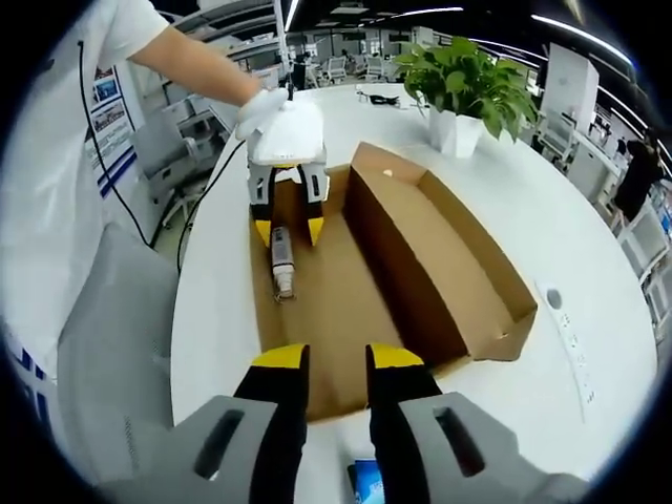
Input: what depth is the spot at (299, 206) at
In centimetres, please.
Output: 32.8 centimetres
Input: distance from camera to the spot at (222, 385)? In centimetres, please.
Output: 20.9 centimetres
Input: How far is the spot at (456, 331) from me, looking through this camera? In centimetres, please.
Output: 16.0 centimetres
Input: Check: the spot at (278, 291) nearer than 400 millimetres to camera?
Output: yes
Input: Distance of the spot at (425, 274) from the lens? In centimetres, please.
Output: 20.1 centimetres
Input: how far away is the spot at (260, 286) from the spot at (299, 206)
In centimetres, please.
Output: 14.4 centimetres
